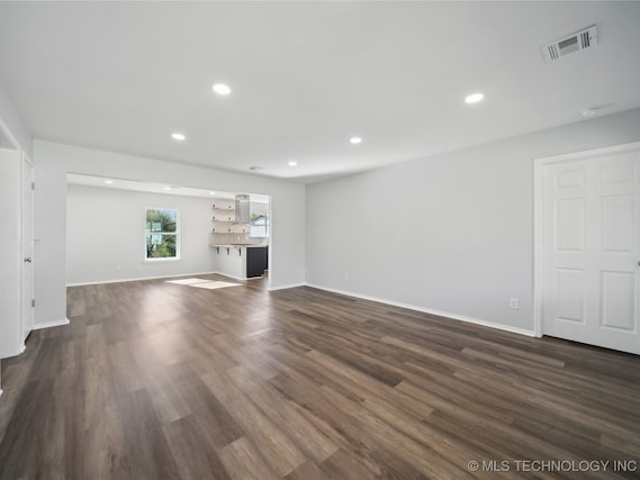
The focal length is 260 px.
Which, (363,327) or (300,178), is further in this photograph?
(300,178)

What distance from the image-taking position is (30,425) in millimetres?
1619

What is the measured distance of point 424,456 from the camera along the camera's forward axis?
1.47m

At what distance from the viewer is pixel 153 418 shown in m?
1.72

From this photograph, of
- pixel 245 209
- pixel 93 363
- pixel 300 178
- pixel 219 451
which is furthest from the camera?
pixel 245 209

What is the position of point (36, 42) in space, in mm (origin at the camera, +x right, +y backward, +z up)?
(-1891, -1673, 1317)

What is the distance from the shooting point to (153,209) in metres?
7.34

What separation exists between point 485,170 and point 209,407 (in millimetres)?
4127

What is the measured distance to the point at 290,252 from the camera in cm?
626

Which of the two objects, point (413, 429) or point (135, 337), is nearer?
point (413, 429)

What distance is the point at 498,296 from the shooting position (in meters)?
3.52

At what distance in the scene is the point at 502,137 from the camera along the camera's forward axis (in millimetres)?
3419

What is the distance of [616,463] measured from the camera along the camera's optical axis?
1465mm

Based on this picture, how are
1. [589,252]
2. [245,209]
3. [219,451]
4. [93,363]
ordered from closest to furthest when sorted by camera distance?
[219,451], [93,363], [589,252], [245,209]

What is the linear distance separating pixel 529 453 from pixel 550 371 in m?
1.28

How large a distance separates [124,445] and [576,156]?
4796 millimetres

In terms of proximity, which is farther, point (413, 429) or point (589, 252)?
point (589, 252)

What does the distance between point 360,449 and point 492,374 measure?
1.54 metres

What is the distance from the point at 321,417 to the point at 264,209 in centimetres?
872

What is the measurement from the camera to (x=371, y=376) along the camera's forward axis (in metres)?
2.31

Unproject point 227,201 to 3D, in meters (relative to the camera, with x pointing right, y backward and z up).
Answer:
(-3.15, -8.70, 1.30)

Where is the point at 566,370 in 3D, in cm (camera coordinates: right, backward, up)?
(225, -244, -119)

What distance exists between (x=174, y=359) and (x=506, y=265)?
13.4 feet
